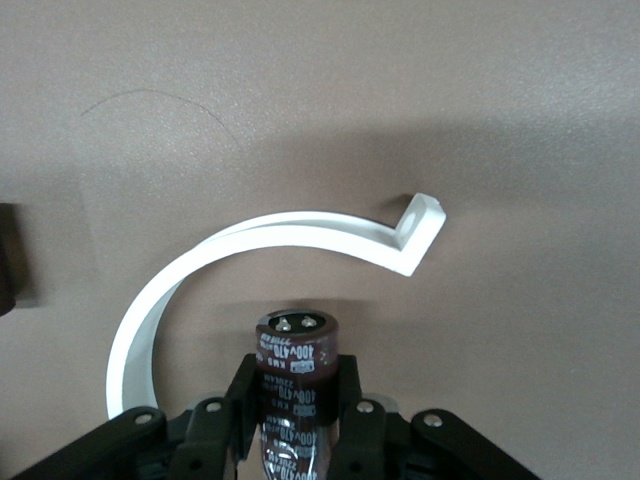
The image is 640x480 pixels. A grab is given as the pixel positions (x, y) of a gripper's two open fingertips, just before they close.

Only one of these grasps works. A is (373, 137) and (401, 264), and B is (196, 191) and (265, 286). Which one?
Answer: B

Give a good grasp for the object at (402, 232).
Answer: [[200, 207], [247, 274]]

